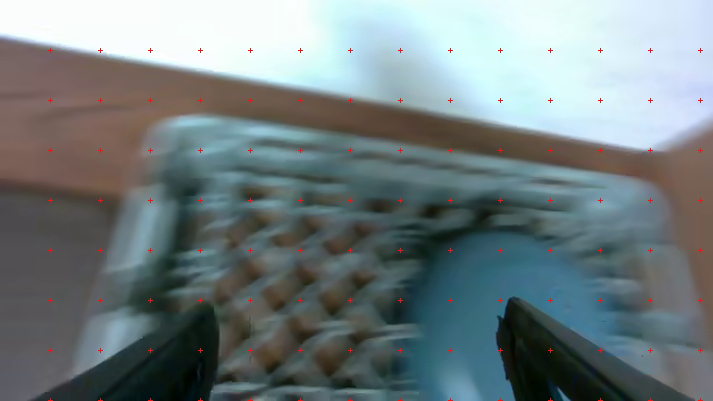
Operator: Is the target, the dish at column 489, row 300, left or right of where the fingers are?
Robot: Right
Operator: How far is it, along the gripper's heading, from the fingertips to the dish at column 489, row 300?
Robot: 16.8 centimetres
